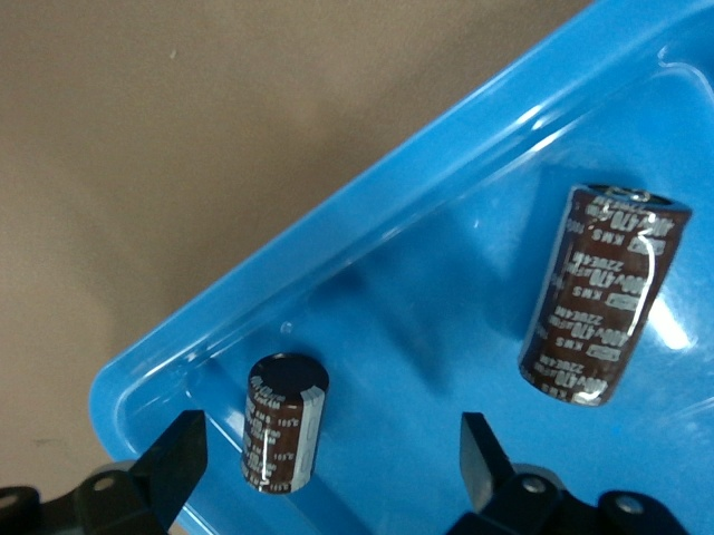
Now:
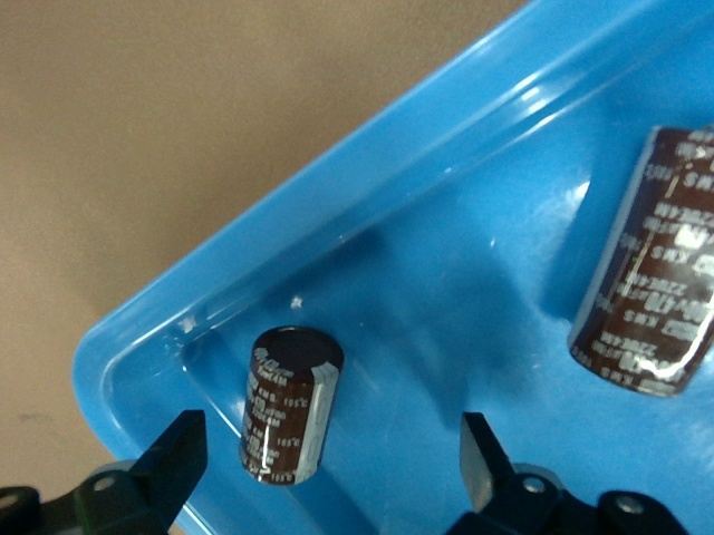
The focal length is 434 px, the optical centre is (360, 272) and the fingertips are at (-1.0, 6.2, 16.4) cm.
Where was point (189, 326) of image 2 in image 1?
[192, 356]
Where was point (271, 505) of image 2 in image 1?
[271, 511]
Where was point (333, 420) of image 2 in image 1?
[323, 434]
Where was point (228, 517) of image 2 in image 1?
[230, 521]
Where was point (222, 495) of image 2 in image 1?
[225, 502]
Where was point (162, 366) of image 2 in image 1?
[169, 393]
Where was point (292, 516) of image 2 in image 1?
[291, 520]
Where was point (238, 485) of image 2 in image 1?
[240, 494]
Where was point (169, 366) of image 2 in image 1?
[174, 392]
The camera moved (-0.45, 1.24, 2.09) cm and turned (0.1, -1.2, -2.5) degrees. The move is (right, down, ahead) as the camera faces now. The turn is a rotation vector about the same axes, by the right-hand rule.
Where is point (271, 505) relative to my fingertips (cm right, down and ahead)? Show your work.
Same point in image 1: (271, 511)
Lens distortion: small
Without the rotation = (271, 511) rotated by (-0.1, 1.2, 2.5) degrees = (270, 507)
Shift in y = 507 - 505 = 2 px, too small to triangulate
Depth ≈ 17.1 cm
Right of the camera = (x - centre x) · depth / focal length = (271 - 360) · 17.1 / 434 = -3.5 cm
Down from the camera = (y - centre y) · depth / focal length = (505 - 272) · 17.1 / 434 = 9.2 cm
Offset = (right, down, depth) - fingertips = (-3.5, 9.2, 17.1) - (-1.0, 6.2, 16.4) = (-2.5, 3.0, 0.7) cm
Between the fingers? no
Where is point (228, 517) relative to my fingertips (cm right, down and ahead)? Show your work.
Same point in image 1: (230, 521)
Lens distortion: small
Without the rotation = (230, 521) rotated by (-0.1, 1.2, 2.5) degrees = (229, 515)
Shift in y = 515 - 517 = -2 px, too small to triangulate
Depth ≈ 16.3 cm
Right of the camera = (x - centre x) · depth / focal length = (228 - 360) · 16.3 / 434 = -5.0 cm
Down from the camera = (y - centre y) · depth / focal length = (517 - 272) · 16.3 / 434 = 9.2 cm
Offset = (right, down, depth) - fingertips = (-5.0, 9.2, 16.3) - (-1.0, 6.2, 16.4) = (-4.0, 3.0, -0.1) cm
Between the fingers? no
